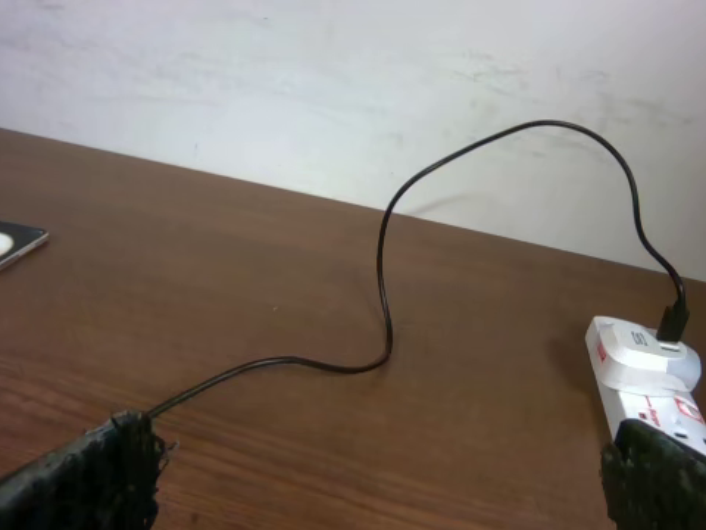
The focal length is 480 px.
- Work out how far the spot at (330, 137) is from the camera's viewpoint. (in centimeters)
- roughly 61.3 cm
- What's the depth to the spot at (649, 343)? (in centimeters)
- roughly 33.5 cm
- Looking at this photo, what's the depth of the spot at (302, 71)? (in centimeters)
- roughly 58.3 cm
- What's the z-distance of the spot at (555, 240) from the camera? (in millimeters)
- roughly 608 mm
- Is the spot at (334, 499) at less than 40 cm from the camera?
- yes
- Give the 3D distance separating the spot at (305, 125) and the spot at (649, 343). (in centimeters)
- roughly 45.8 cm
